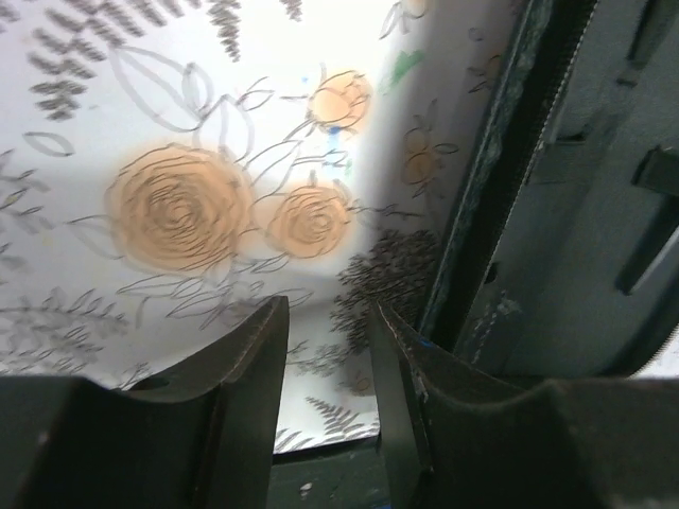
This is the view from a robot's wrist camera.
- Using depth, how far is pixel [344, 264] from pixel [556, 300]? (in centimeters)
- 11.8 cm
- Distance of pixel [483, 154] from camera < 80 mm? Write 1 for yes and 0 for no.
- 0
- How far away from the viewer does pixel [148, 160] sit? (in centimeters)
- 11.0 cm
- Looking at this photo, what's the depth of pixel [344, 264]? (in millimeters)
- 154 mm
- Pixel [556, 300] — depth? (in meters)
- 0.203 m
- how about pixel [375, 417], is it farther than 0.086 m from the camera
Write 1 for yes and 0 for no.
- 1
